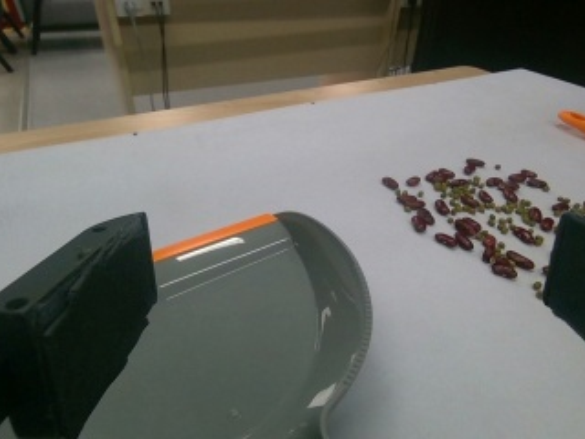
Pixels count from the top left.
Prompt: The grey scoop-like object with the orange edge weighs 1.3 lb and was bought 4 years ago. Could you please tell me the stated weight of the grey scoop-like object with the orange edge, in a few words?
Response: It weighs 1.3 lb.

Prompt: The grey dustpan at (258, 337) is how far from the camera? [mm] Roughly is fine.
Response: 193 millimetres

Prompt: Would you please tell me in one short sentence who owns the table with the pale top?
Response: I'm sorry, but the photo can't tell me who owns the table.

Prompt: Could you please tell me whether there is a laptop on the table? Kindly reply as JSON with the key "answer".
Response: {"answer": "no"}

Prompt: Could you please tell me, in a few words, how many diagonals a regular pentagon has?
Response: Five diagonals.

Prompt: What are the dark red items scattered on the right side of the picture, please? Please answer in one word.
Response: Beans

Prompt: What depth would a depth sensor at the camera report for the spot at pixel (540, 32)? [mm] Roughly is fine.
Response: 974 millimetres

